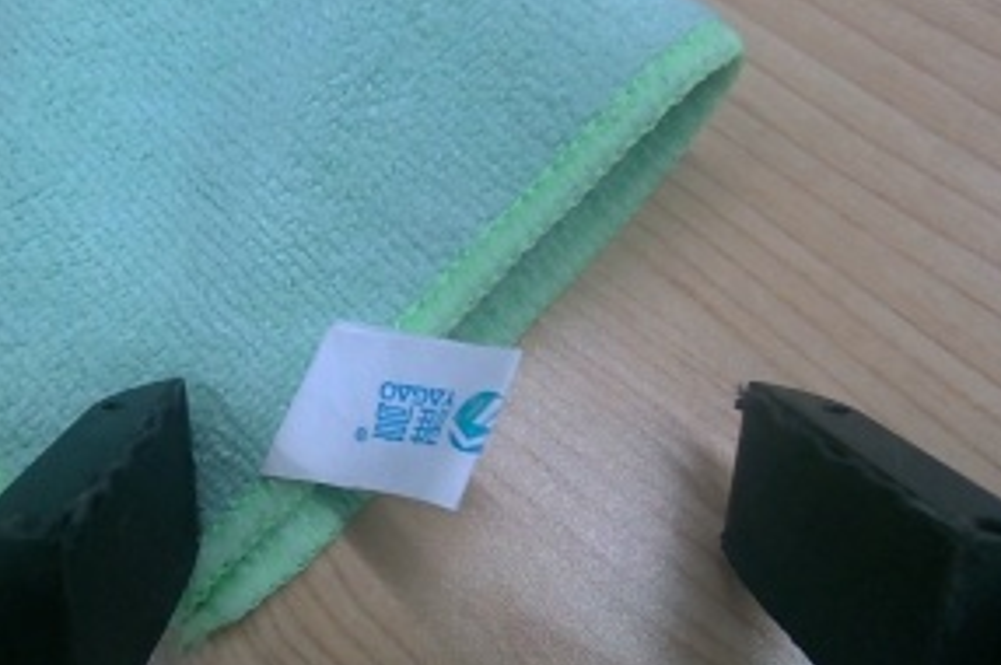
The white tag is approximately 24 mm in width.
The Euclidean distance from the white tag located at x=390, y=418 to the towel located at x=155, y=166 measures 47 mm.
